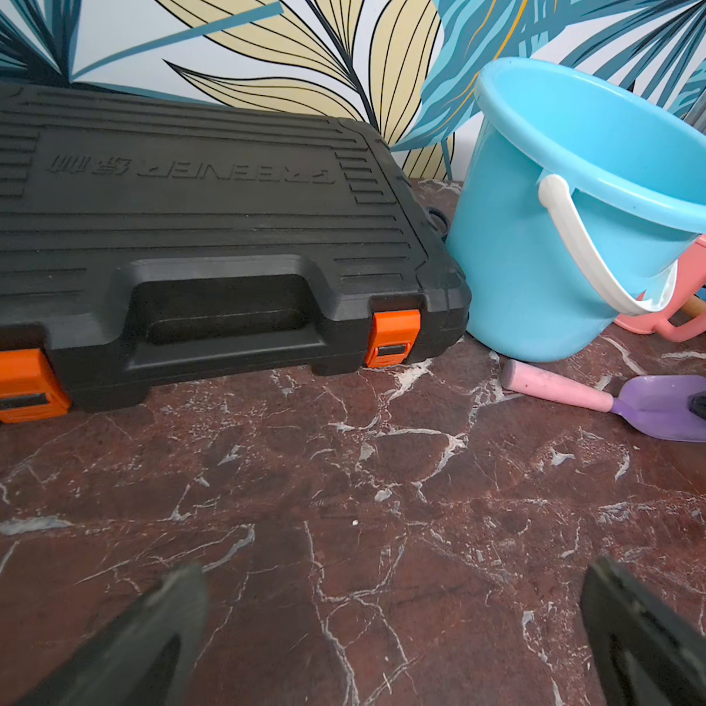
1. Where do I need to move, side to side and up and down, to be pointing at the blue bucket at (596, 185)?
11.7 centimetres to the right; 6.5 centimetres up
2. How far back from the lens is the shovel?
around 37.1 centimetres
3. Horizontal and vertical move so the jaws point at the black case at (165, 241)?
14.9 centimetres to the left; 3.1 centimetres up
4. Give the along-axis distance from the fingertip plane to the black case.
around 20.0 centimetres
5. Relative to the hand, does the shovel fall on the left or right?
right
